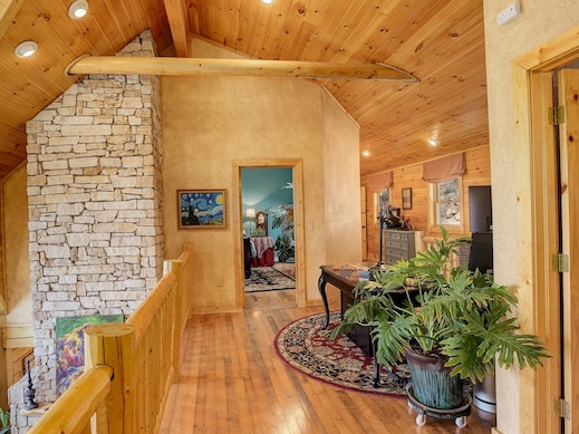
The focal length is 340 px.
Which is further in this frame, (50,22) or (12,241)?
(12,241)

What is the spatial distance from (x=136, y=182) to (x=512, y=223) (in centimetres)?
360

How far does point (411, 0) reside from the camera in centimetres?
278

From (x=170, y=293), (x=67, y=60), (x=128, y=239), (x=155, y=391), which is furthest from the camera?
(x=128, y=239)

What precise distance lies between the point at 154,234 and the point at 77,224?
882mm

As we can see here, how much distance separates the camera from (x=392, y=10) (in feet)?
9.68

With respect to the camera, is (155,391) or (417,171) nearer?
(155,391)

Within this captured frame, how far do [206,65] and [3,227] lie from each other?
346 cm

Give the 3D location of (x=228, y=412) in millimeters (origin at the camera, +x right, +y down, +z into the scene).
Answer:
(-417, 1308, 2263)

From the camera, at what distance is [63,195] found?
3.77 meters

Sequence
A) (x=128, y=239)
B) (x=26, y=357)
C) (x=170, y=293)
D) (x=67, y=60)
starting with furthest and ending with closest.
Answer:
(x=26, y=357) > (x=128, y=239) > (x=67, y=60) > (x=170, y=293)

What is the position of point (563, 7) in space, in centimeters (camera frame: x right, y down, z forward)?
(121, -93, 163)

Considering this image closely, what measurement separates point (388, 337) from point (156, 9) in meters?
4.04

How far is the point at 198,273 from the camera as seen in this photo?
462 centimetres

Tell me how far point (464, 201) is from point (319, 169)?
273 cm

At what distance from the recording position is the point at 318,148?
191 inches

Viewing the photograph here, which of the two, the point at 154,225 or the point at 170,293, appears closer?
the point at 170,293

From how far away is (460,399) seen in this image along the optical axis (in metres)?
2.15

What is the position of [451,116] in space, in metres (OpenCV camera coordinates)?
(2.01, -1.26, 4.47)

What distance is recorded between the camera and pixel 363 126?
18.2 ft

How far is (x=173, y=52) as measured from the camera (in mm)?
4762

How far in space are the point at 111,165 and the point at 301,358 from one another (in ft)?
9.79

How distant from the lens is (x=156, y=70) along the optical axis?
3.41 m
